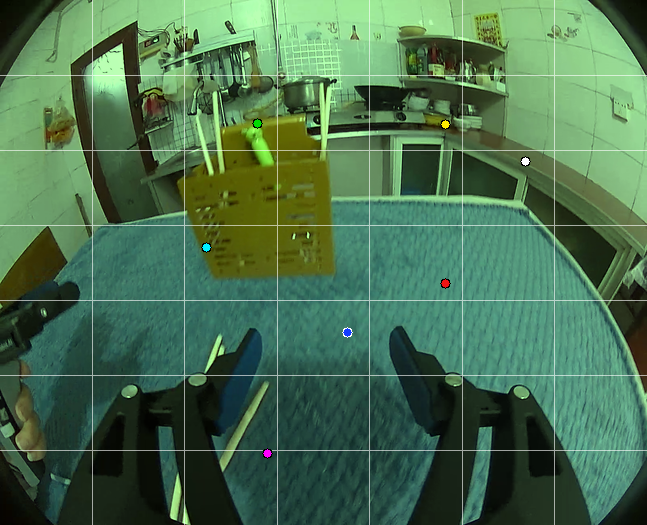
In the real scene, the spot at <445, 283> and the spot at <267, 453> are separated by 9 inches, point to point.
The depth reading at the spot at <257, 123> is 10 inches.
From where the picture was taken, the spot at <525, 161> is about 27 inches away.
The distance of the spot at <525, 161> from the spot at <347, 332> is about 40 inches.
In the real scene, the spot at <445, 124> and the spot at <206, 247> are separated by 63 inches, point to point.
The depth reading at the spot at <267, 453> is 5 inches.
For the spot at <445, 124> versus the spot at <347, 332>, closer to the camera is the spot at <347, 332>.
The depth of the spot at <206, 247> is 10 inches.
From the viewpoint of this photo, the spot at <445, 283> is 10 inches away.
